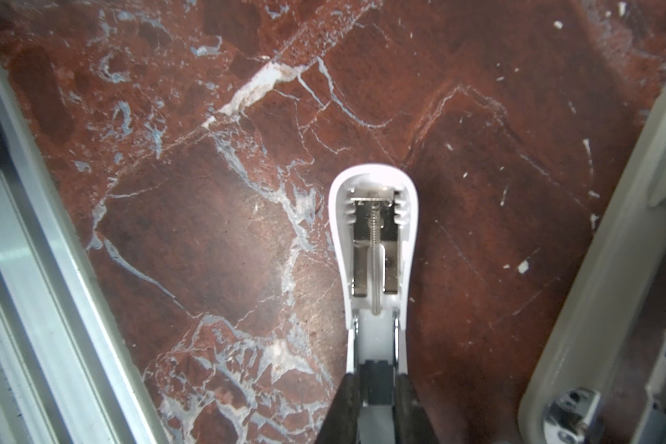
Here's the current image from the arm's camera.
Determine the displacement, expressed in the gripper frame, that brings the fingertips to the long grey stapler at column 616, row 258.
9.6cm right; 3.0cm up; 2.7cm forward
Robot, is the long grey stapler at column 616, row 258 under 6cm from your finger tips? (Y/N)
N
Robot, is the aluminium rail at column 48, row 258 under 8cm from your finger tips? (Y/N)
N
